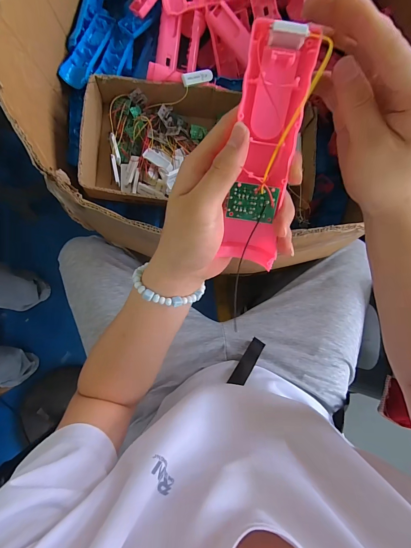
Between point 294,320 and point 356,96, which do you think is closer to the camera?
point 356,96

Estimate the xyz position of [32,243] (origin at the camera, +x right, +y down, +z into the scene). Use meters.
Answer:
(-0.681, -0.119, 1.135)

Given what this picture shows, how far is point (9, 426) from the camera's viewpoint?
1.049 meters

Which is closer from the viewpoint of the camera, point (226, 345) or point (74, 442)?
point (74, 442)

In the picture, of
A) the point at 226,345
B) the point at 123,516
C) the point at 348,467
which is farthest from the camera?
the point at 226,345

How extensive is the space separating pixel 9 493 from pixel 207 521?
145 mm

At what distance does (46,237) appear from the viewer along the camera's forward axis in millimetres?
1145

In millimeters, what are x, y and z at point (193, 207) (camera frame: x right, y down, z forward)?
(-8, -45, 194)

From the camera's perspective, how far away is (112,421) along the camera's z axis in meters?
0.304

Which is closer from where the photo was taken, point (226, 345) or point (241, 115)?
point (241, 115)

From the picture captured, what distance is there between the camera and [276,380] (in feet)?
1.464

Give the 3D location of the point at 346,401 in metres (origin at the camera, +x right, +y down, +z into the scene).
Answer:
(0.253, 0.229, 0.519)

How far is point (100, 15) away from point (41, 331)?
1.032 metres

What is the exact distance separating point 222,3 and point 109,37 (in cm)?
22.9

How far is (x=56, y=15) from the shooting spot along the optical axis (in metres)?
0.521

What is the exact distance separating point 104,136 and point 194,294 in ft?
1.555

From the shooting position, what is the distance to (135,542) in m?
0.177

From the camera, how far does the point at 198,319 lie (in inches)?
22.51

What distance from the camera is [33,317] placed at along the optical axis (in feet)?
3.678

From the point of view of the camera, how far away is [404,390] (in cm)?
33.7

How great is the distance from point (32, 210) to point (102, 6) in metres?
0.725

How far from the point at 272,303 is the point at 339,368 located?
6.62 inches

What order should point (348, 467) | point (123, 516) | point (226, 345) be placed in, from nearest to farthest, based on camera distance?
point (123, 516)
point (348, 467)
point (226, 345)
